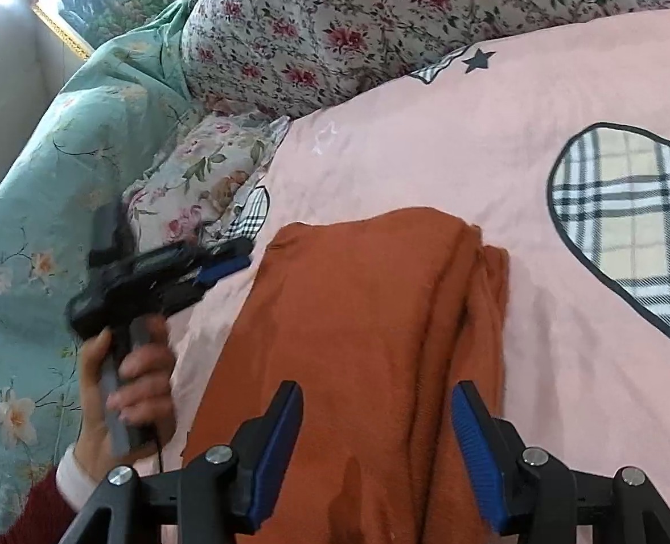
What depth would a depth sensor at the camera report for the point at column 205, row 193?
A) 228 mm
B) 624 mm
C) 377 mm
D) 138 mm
B)

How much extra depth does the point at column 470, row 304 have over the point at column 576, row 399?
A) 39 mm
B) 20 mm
A)

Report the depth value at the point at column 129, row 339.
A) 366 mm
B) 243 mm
B)

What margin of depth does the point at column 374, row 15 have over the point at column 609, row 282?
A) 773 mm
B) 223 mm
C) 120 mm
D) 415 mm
B)

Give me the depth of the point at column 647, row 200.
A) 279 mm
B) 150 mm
B)

